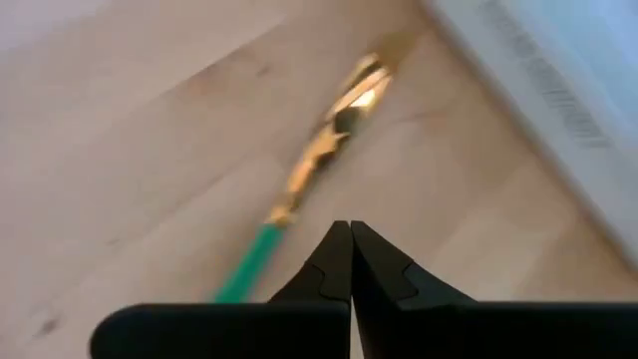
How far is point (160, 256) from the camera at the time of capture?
0.136m

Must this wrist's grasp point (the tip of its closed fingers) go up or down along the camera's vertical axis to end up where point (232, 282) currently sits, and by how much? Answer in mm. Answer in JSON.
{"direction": "down", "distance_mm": 24}

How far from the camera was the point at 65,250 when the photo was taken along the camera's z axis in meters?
0.128

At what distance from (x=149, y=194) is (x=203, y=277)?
0.043 metres

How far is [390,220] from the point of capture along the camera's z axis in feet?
0.531

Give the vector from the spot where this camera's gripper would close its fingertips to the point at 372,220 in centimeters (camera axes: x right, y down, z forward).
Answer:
(1.5, 0.0, 5.0)

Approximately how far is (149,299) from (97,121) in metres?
0.079

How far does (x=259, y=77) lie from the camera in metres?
0.158

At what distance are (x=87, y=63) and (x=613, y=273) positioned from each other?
11.75 inches

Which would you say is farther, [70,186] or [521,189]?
[521,189]

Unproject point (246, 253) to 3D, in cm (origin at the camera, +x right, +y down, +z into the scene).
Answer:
(-3.3, 3.1, 14.4)

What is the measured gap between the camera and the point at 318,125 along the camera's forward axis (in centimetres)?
16.1

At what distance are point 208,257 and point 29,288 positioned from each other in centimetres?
6.6

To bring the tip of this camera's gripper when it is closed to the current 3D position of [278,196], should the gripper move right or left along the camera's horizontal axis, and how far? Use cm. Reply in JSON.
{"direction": "left", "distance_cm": 3.0}

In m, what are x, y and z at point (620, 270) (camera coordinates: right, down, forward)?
(0.177, 0.052, 0.189)

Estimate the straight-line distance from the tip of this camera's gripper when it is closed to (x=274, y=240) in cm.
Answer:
5.0

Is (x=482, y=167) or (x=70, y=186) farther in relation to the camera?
(x=482, y=167)

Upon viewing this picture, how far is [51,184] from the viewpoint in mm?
131

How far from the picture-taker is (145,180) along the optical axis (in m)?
0.139

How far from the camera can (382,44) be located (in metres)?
0.177

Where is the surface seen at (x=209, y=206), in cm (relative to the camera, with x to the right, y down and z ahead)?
(-5.0, 1.1, 14.3)

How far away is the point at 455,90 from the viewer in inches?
7.20

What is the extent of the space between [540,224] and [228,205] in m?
0.171

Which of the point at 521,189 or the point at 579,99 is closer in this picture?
the point at 579,99
